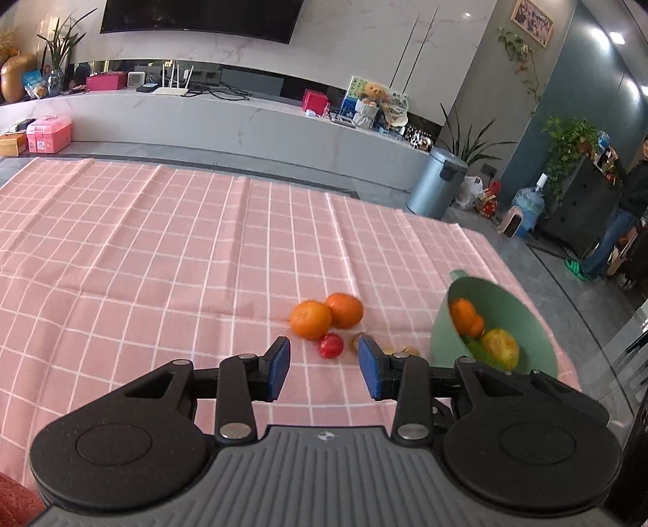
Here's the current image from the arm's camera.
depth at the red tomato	1.0 ft
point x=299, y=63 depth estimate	4.8 ft
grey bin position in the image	x=435, y=183
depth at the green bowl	1.2 ft
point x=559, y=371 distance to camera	1.3 ft
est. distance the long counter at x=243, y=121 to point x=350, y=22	2.9 ft
